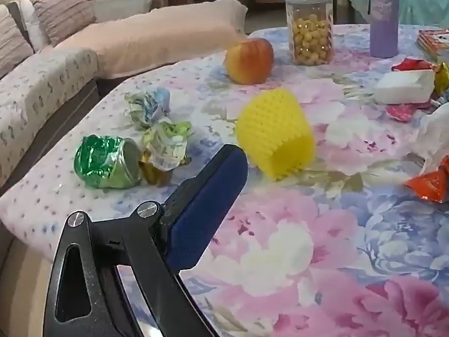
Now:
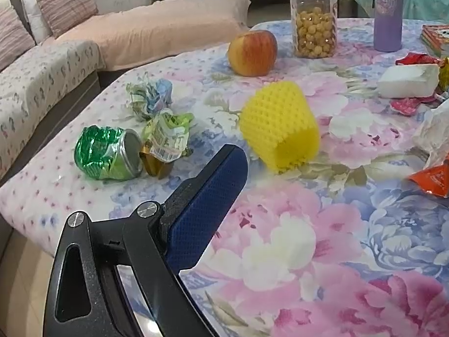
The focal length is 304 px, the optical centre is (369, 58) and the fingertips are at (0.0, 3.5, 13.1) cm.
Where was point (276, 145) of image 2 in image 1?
[272, 153]
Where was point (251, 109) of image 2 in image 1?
[246, 118]
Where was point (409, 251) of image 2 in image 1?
[405, 256]
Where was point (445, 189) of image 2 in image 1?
[440, 194]
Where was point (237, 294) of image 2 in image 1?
[236, 299]
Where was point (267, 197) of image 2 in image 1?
[265, 203]
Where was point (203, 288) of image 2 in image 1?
[202, 294]
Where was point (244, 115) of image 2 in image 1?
[240, 123]
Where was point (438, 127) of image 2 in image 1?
[434, 132]
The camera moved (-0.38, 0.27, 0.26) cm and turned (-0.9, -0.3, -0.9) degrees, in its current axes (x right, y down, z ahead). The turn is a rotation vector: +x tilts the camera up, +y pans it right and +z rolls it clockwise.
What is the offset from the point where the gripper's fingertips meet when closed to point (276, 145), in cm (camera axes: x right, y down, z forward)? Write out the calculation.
In image 1: (272, 153)
Lens distortion: too large to triangulate
Depth by eye ≈ 26.0 cm
Right of the camera ≈ -8.4 cm
Down from the camera ≈ 7.8 cm
Offset = (right, down, depth) − fingertips = (-8.4, 7.8, 26.0) − (0.0, 3.5, 13.1) = (-8.4, 4.3, 12.9) cm
Would closing now pinch that exact spot? no
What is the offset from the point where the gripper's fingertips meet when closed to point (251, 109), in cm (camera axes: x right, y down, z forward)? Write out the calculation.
In image 1: (246, 118)
Lens distortion: too large to triangulate
Depth by eye ≈ 28.5 cm
Right of the camera ≈ -11.8 cm
Down from the camera ≈ 5.0 cm
Offset = (right, down, depth) − fingertips = (-11.8, 5.0, 28.5) − (0.0, 3.5, 13.1) = (-11.8, 1.5, 15.4) cm
Would closing now pinch that exact spot? no
